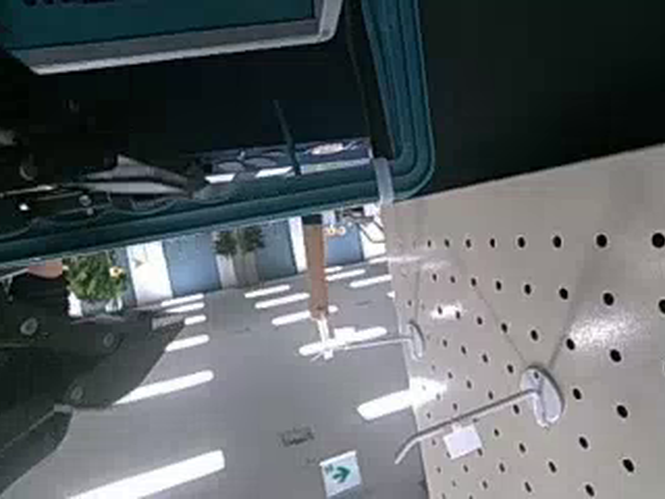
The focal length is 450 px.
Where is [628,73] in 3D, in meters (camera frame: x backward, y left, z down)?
(-0.197, -0.137, -0.082)

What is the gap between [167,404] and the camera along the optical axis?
377.2 centimetres

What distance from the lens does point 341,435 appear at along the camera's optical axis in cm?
335.0

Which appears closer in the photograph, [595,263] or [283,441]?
[595,263]

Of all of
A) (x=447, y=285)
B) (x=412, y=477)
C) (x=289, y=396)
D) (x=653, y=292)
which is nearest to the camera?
(x=653, y=292)

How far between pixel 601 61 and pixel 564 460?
0.225 m

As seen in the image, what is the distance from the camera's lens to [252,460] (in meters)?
3.243

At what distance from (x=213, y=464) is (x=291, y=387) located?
33.58 inches

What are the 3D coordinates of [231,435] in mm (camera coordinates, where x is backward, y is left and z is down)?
(-3450, 749, 1406)

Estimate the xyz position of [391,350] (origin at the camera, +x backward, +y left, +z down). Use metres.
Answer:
(-4.133, -0.556, 0.935)

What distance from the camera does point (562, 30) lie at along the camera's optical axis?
226 mm

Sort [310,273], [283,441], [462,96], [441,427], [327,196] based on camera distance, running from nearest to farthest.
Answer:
[327,196]
[441,427]
[462,96]
[310,273]
[283,441]

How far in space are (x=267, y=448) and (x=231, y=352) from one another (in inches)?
45.44

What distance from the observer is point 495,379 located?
0.312m

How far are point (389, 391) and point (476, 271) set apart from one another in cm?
360.8

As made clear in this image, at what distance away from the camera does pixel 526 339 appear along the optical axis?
27.1 centimetres

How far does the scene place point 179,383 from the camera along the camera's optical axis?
12.997ft

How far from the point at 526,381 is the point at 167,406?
3943 millimetres

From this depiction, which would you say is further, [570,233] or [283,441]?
[283,441]

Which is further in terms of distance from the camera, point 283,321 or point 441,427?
point 283,321

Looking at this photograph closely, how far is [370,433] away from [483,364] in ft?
10.809

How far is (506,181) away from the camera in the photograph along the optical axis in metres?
0.266

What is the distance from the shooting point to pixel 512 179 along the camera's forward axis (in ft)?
0.853
